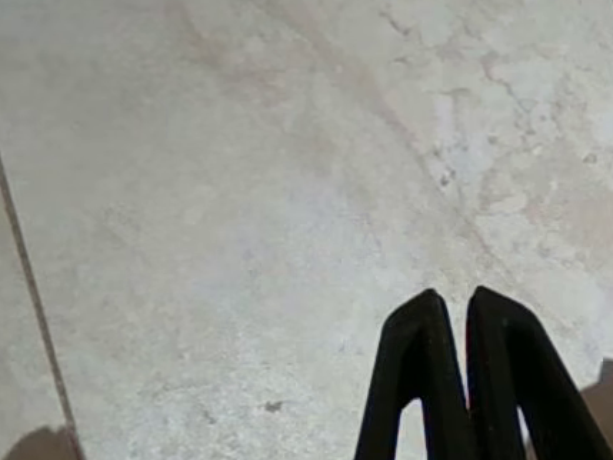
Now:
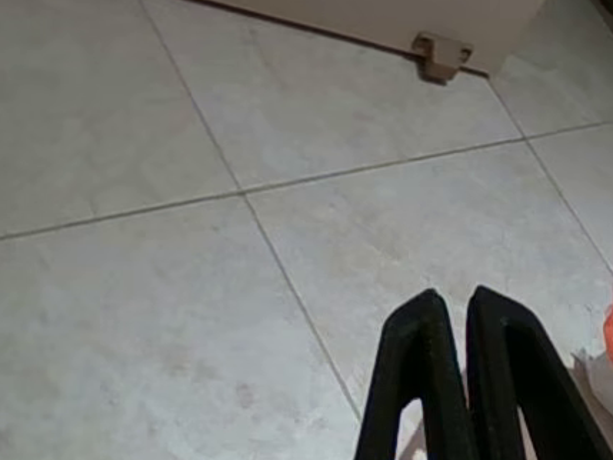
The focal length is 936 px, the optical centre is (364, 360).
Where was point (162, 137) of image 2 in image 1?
out of view
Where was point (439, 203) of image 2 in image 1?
out of view
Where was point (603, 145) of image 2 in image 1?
out of view
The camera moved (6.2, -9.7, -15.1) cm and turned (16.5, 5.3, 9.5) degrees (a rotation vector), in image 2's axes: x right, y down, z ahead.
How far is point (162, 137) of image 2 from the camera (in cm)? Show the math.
Same point in image 1: out of view, so can't triangulate
Estimated depth ~ 70.0 cm
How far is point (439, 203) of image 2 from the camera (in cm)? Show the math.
Same point in image 1: out of view, so can't triangulate
Estimated depth ~ 76.7 cm
